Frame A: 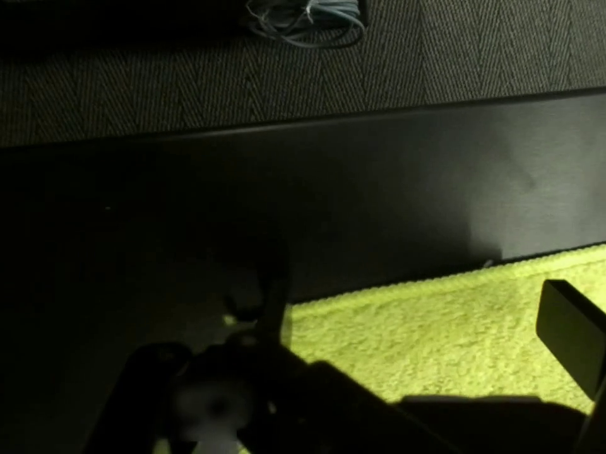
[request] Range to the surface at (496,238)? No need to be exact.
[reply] ~17 cm
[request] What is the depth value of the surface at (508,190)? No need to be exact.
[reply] ~16 cm
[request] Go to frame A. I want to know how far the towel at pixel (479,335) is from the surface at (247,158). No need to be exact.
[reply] ~11 cm
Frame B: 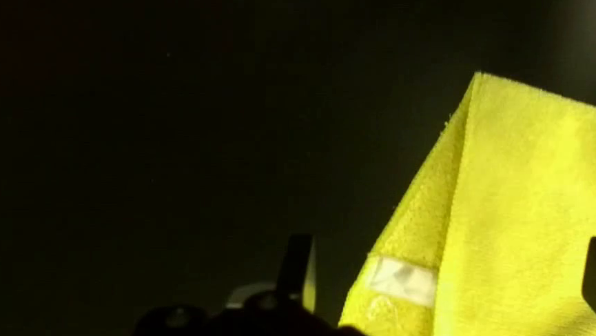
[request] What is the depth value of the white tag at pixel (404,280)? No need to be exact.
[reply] ~26 cm
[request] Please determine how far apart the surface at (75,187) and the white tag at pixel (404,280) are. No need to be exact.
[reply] ~22 cm
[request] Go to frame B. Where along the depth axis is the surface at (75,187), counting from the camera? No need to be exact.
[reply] ~35 cm
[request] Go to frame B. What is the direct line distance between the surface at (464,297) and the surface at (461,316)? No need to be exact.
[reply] ~1 cm
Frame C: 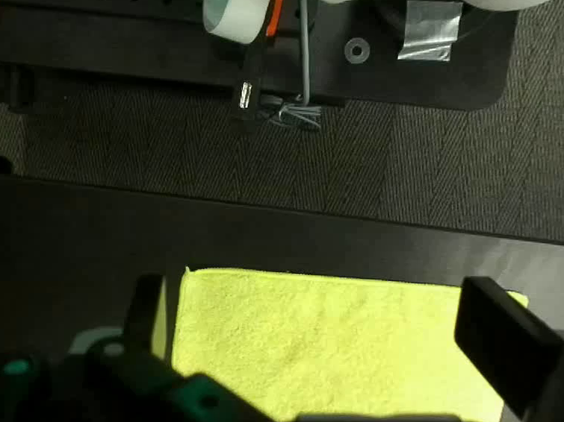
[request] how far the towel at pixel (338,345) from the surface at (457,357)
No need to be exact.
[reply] ~11 cm
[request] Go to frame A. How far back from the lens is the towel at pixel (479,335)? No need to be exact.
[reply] ~17 cm
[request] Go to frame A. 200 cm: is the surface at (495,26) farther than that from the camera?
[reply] No
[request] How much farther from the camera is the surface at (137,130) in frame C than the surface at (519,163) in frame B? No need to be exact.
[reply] 92 cm
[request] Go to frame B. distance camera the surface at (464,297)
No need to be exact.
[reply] ~24 cm
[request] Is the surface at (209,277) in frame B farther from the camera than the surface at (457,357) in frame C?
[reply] No
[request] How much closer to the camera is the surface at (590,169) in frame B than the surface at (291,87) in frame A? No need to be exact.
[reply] 56 cm
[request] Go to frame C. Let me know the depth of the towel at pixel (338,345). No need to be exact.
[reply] ~54 cm
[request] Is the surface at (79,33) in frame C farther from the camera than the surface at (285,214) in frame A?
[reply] Yes
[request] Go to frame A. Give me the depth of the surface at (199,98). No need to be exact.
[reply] ~78 cm
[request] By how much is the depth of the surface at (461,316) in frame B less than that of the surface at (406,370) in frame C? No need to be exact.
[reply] 30 cm
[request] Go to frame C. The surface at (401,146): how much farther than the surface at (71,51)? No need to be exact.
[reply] ~75 cm
